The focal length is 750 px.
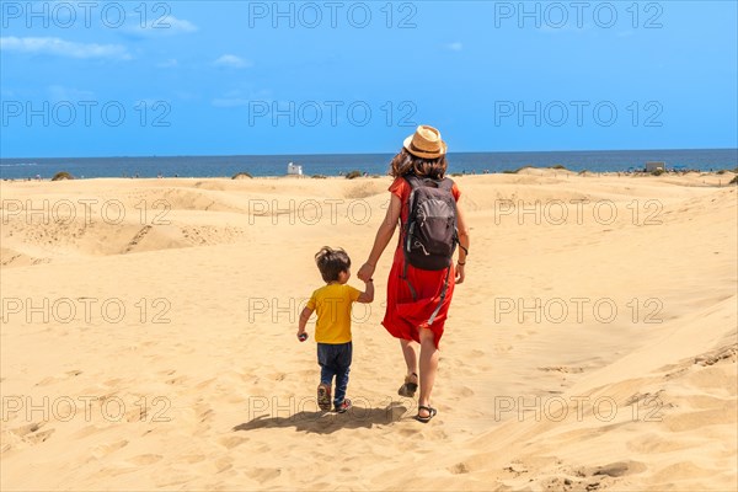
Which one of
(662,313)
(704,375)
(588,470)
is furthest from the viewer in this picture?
(662,313)

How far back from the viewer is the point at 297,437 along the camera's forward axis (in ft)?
17.2

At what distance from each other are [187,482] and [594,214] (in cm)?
1730

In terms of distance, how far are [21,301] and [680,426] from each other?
1089 cm

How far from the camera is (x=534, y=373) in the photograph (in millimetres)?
6820

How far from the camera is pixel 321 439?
516 centimetres

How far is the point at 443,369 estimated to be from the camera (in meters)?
7.10

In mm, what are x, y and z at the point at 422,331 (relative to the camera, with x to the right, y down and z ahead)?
(371, 593, 5211)

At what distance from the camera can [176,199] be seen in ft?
94.7

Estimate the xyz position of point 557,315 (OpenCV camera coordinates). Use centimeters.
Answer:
(233, 86, 927)

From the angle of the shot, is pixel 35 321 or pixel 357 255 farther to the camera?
pixel 357 255

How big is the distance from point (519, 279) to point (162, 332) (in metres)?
5.56

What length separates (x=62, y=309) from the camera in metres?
11.4

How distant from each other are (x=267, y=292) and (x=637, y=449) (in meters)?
9.26

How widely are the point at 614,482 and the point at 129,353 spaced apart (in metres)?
6.40

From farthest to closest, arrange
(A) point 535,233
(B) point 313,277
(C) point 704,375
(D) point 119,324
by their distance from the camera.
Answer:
(A) point 535,233, (B) point 313,277, (D) point 119,324, (C) point 704,375

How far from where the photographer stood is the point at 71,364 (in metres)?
8.24

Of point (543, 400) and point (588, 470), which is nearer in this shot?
point (588, 470)

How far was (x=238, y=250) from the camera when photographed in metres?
17.5

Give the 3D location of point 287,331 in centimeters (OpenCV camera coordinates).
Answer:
(-100, 104, 918)

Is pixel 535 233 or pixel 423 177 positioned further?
pixel 535 233

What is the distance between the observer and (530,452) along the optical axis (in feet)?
13.1

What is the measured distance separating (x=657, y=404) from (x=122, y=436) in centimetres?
392
